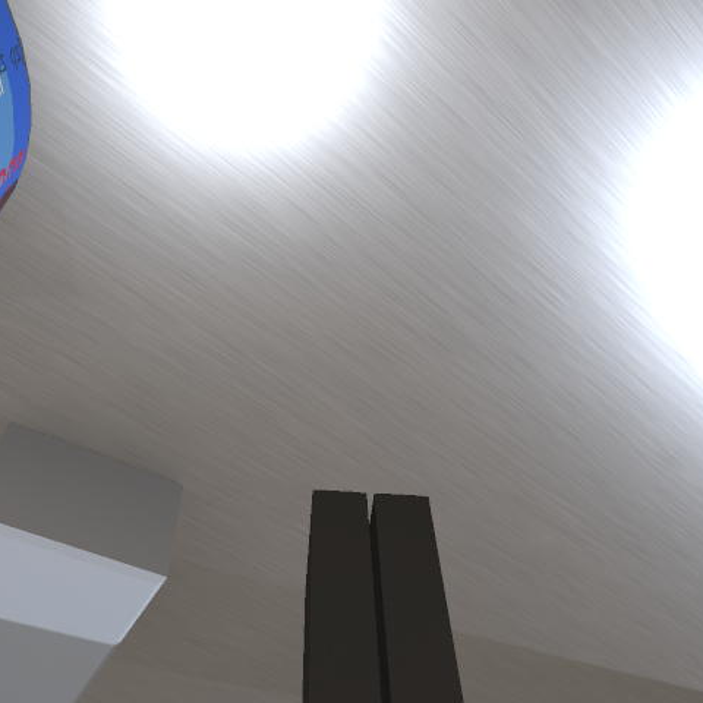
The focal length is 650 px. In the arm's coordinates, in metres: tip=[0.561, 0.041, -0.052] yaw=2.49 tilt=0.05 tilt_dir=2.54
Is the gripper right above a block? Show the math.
Block: at (43, 574)
Going straight down, the gripper lands at: (340, 356)
Gap right in the picture ≈ -0.056 m
Gap up in the picture ≈ -0.034 m
Picture right, in the arm's axes = (cos(yaw), sin(yaw)) = (cos(2.49), sin(2.49)) = (-0.795, 0.606)
Picture up, in the arm's axes = (-sin(yaw), cos(yaw)) = (-0.606, -0.795)
Move = gap right × picture right + gap up × picture up = -0.056 × (-0.795, 0.606) + (-0.034) × (-0.606, -0.795) = (0.065, -0.007) m
Target = tip + move = (0.561, 0.041) + (0.065, -0.007) = (0.626, 0.034) m
Length of the move = √(0.065² + (-0.007)²) = 0.065 m
Lined up (within 0.02 m)? 0.065 ≥ 0.02, so no
